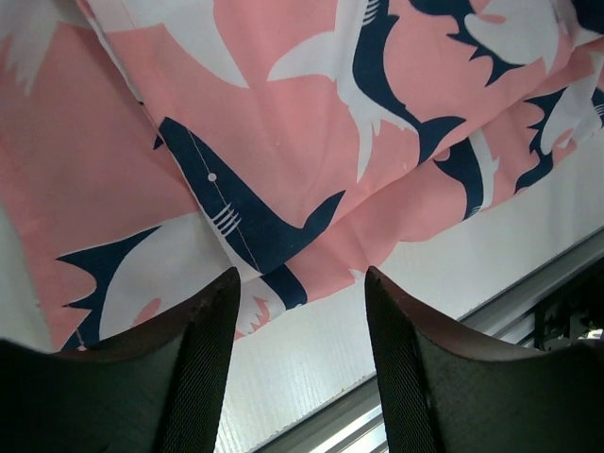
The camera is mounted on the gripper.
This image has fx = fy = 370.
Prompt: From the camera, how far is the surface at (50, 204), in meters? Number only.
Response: 0.146

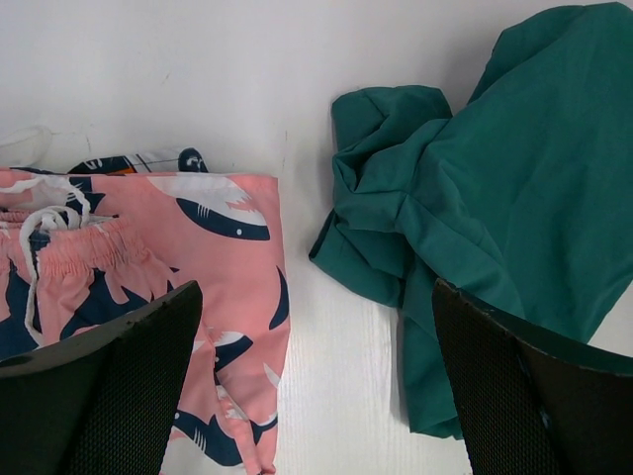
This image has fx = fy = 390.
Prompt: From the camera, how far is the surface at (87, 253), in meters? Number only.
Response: 0.225

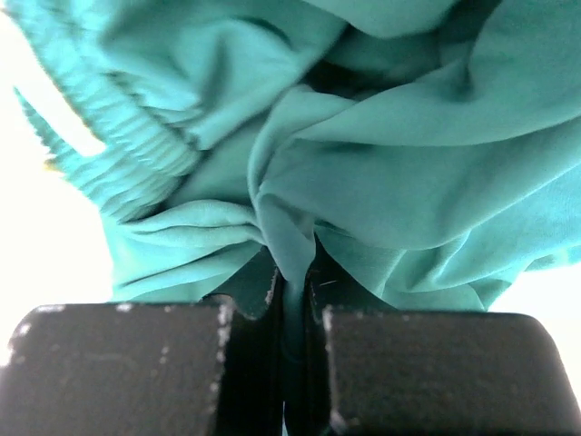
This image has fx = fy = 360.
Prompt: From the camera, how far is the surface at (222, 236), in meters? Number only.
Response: 0.152

